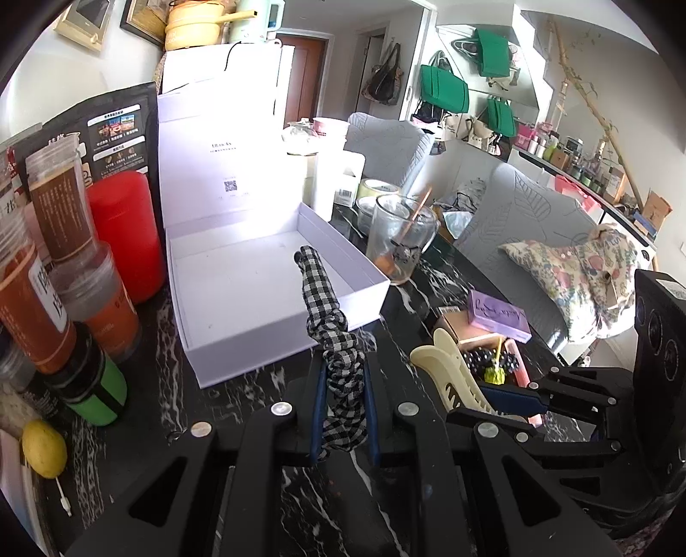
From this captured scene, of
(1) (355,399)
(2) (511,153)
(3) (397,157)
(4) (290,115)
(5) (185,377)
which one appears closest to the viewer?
(1) (355,399)

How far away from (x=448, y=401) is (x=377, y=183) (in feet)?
1.80

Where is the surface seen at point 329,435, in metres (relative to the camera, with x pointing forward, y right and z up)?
(0.104, -0.005, -0.064)

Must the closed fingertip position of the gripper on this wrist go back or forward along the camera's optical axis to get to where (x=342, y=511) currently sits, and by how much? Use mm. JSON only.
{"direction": "forward", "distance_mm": 23}

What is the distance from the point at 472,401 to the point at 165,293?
1.153 ft

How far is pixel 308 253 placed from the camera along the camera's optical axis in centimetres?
13.3

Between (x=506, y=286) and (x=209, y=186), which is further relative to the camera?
(x=506, y=286)

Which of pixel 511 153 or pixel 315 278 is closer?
pixel 315 278

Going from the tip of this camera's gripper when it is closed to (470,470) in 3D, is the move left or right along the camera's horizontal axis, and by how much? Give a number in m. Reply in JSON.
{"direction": "right", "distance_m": 0.040}

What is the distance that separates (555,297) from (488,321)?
26.7 centimetres

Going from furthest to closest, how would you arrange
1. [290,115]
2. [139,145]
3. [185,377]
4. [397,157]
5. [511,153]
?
[290,115]
[511,153]
[397,157]
[139,145]
[185,377]

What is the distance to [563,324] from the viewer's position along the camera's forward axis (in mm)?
409

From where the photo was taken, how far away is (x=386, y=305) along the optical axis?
0.34m

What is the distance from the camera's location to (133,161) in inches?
9.92

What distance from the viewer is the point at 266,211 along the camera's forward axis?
38.3 centimetres

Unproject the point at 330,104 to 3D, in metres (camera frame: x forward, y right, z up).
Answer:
(2.825, -0.148, 2.433)

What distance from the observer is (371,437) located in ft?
0.24

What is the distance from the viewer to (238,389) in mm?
222

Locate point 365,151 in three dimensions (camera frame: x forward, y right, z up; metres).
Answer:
(0.828, 0.085, 0.488)

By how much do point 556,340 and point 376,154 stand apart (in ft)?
2.48

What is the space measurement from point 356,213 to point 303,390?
1.635ft

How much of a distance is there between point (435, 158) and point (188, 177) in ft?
7.28

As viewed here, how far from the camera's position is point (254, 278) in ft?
1.10

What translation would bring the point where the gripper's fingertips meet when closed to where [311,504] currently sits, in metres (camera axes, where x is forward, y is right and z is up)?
(0.025, -0.024, -0.134)

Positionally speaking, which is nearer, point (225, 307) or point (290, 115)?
point (225, 307)

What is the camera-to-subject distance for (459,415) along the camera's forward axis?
128mm

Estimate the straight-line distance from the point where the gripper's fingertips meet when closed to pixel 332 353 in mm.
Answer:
26
